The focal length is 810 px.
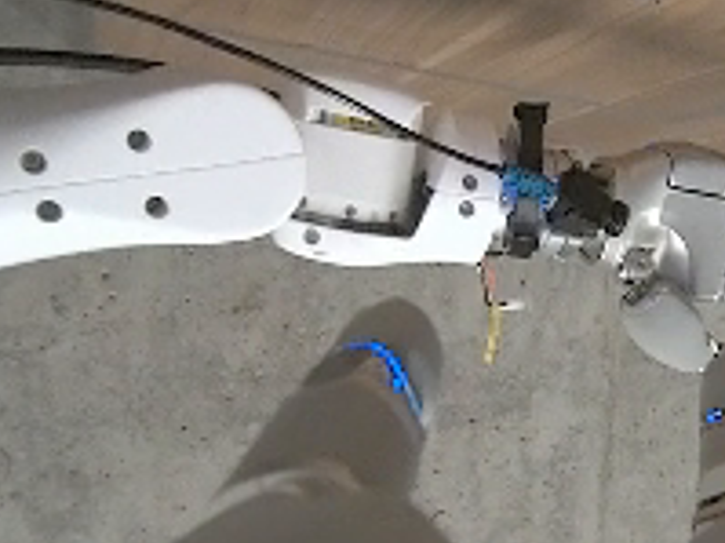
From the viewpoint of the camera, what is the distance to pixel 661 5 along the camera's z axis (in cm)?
47.1

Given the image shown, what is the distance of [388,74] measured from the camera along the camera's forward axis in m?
0.741

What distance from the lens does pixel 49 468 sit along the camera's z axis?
0.864m

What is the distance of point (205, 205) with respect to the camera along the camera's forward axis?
0.384 metres

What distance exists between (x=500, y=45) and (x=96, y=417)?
50.7 cm

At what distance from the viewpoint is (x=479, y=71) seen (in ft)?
2.252

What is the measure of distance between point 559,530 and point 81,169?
0.773 metres

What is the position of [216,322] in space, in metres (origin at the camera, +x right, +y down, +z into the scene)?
(-0.128, 0.050, 0.900)

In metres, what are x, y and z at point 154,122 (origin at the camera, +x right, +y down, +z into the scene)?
(-0.073, -0.052, 0.375)

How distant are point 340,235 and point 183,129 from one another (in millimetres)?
80

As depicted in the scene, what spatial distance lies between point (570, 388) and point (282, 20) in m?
0.548

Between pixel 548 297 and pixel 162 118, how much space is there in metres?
0.677

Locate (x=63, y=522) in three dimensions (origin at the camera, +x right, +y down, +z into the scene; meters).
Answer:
(-0.252, 0.216, 0.865)

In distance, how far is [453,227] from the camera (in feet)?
1.402

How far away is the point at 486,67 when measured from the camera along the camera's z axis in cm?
67.2

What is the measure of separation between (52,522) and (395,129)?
1.965ft

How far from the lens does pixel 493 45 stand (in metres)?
0.608

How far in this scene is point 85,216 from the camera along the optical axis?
37.7 cm
